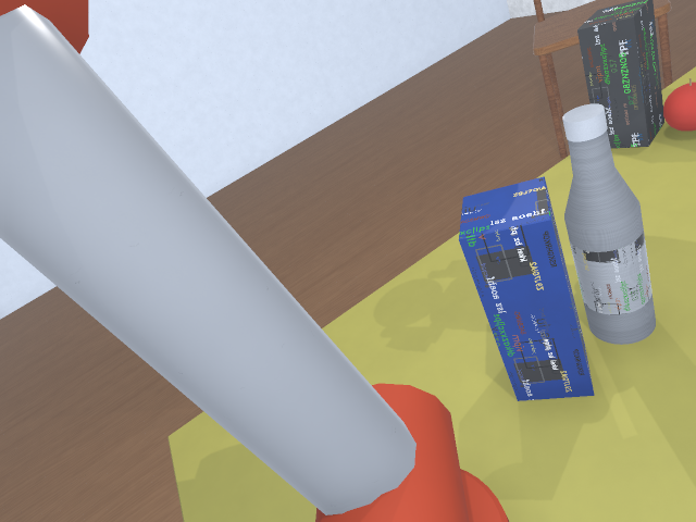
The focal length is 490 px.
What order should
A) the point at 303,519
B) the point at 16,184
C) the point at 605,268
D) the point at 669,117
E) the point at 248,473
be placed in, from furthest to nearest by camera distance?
the point at 669,117, the point at 248,473, the point at 303,519, the point at 605,268, the point at 16,184

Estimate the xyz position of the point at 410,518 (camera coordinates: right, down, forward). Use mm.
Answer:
(35, 144, 276)

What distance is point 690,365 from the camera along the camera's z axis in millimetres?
433

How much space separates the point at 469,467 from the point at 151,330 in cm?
33.7

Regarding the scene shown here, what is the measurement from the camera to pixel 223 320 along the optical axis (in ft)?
0.735

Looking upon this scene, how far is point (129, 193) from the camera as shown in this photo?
19.9 centimetres

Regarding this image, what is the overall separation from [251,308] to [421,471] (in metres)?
0.156

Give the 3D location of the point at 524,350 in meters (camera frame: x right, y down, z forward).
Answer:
(0.156, 0.079, 0.434)

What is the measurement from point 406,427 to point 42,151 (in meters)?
0.256

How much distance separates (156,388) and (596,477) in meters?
1.813

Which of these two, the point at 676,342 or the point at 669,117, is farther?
the point at 669,117

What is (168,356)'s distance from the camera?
22.4 centimetres

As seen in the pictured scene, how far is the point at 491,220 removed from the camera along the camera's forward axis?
0.382 m

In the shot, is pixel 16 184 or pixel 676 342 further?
pixel 676 342

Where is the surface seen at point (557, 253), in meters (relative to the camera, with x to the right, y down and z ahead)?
(0.157, -0.005, 0.368)

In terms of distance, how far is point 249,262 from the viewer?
0.242 m

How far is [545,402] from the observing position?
1.517 feet

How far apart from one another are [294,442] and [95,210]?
0.488 feet

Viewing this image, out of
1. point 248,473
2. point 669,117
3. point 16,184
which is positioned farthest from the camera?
point 669,117

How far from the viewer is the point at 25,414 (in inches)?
85.54

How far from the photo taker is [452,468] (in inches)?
12.76

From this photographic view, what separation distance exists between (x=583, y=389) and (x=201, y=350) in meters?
0.366
